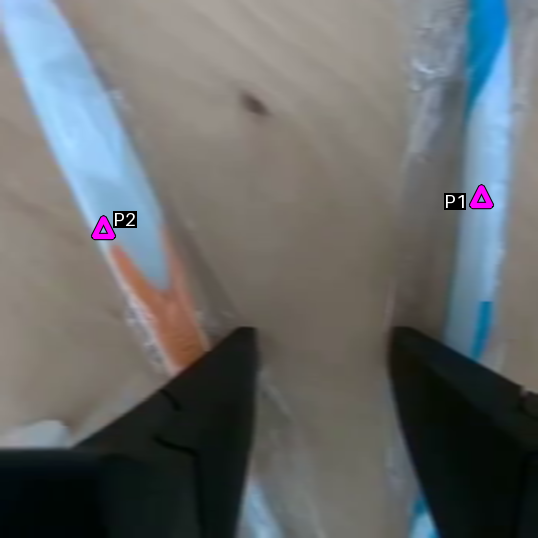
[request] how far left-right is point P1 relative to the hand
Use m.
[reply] 0.031 right
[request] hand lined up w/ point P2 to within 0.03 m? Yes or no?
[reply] no
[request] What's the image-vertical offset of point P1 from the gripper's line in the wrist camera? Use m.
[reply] 0.032 up
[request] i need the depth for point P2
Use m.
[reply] 0.105
